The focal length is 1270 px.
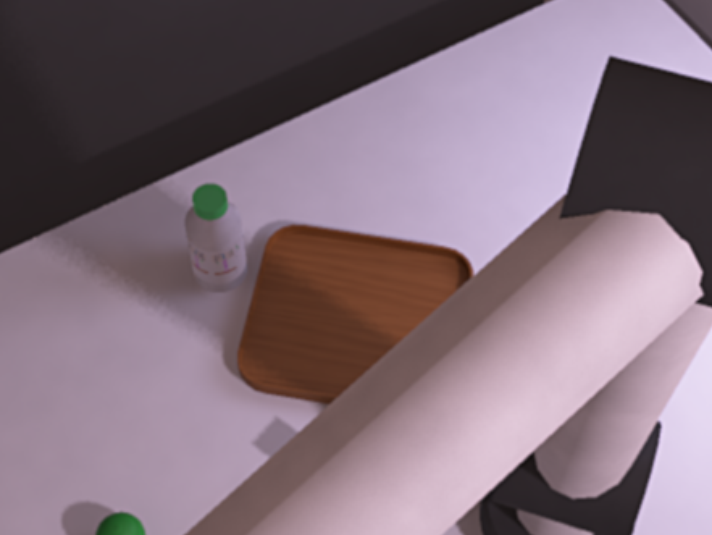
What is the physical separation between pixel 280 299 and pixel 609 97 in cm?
66.6

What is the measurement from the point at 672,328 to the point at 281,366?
0.56 m

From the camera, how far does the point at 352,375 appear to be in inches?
44.17

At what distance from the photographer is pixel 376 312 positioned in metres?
1.16

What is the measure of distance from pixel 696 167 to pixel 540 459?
1.378 feet

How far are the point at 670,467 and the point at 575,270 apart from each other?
2.016 ft

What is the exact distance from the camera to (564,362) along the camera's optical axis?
0.51 metres

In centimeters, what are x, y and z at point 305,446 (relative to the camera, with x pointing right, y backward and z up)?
(-2.0, -51.4, -7.3)

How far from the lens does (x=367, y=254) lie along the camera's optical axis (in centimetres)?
119.2

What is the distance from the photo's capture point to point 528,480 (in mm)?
919

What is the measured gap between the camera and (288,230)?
3.924 ft

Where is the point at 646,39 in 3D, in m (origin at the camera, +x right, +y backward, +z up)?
(0.304, -1.346, 0.238)

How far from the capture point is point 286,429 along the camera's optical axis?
109.6 cm

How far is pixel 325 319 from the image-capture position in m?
1.15
